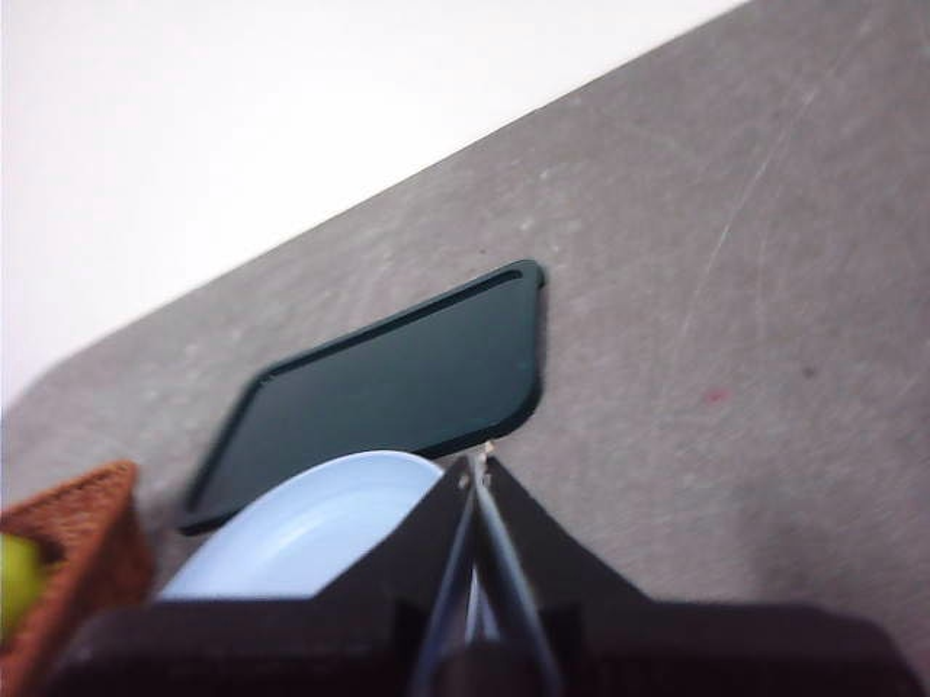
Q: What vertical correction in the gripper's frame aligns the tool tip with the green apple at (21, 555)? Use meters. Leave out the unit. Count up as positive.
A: -0.196
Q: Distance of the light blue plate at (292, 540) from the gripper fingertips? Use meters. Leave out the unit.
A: 0.244
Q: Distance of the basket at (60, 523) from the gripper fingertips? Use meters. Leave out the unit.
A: 0.418
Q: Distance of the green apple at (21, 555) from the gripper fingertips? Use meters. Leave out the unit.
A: 0.413
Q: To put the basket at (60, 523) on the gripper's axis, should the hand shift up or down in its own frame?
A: down
